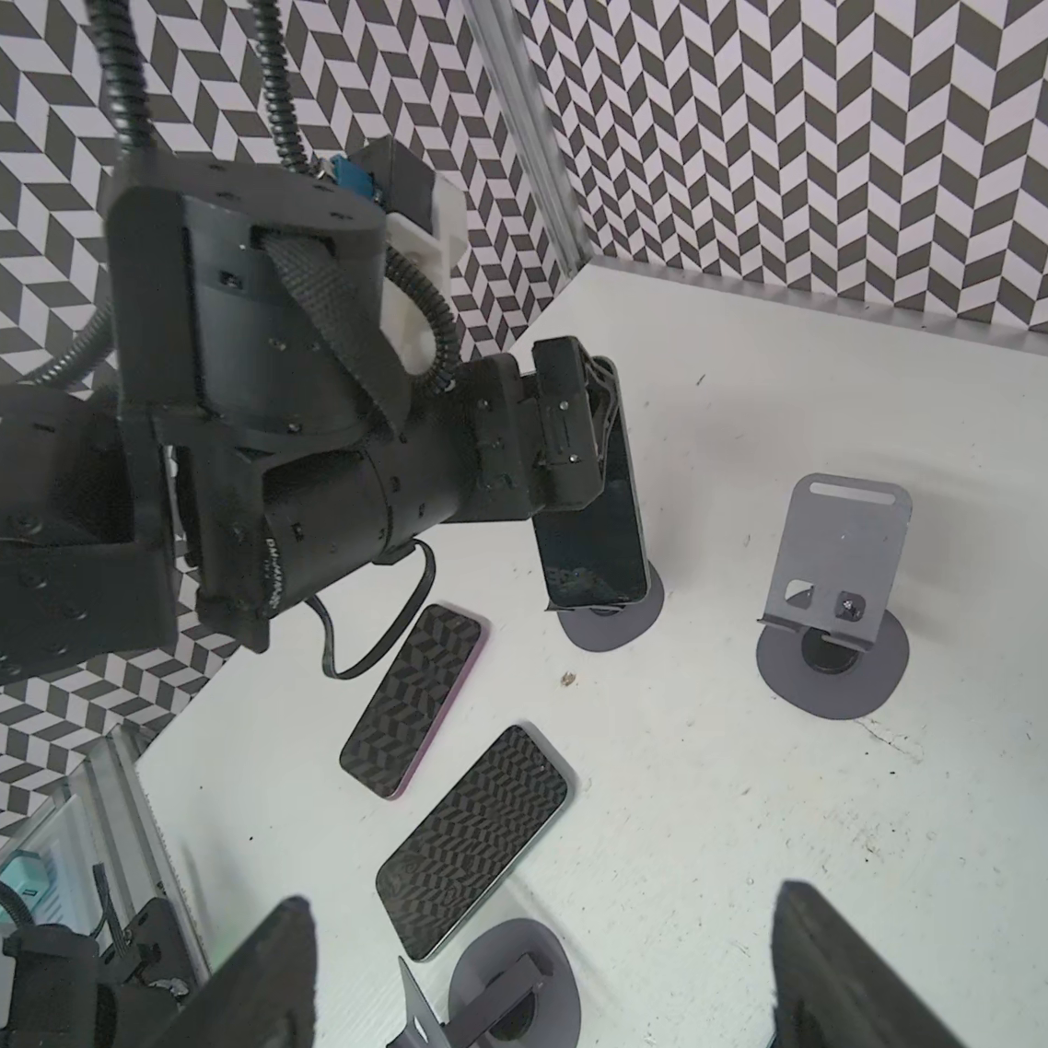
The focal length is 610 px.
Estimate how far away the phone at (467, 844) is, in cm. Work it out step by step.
True size ≈ 6.7 cm
Edges: (431, 812), (502, 876)
Size in the image = √((502 − 431)² + (876 − 812)²) = 96 px
Distance = focal length × true size ÷ size in the image = 610 × 6.7 ÷ 96 = 42.6 cm
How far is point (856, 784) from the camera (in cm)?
35.0
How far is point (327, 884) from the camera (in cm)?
45.2
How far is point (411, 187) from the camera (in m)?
0.247
